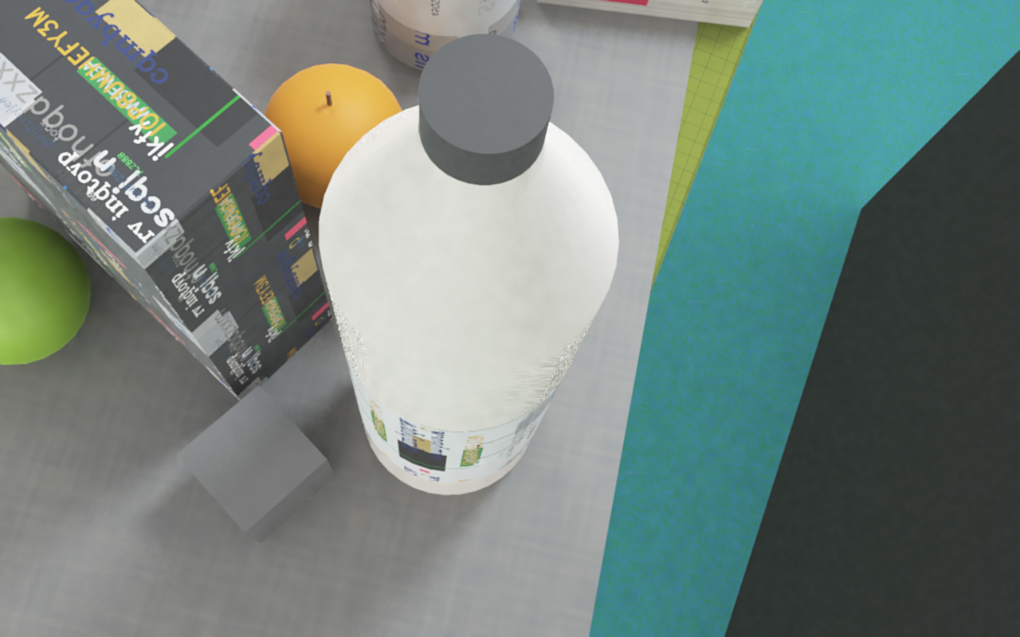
**Question:** How far is the bottle at <465, 265> from where the picture was taken? Tell me briefly.
**Answer:** It's roughly 0.257 meters from the lens.

**Question:** How far is the box at <161, 180> from where the picture was taken? Tell me briefly.
**Answer:** It's roughly 0.329 meters from the lens.

**Question:** How far is the spot at <769, 506> from where the picture was taken? Tell me briefly.
**Answer:** It's roughly 1.307 meters from the lens.

**Question:** How far is the spot at <7, 55> from where the picture was taken? Tell me briefly.
**Answer:** It's roughly 0.338 meters from the lens.

**Question:** How far is the spot at <715, 21> from where the picture was taken? Tell me briefly.
**Answer:** It's roughly 0.602 meters from the lens.

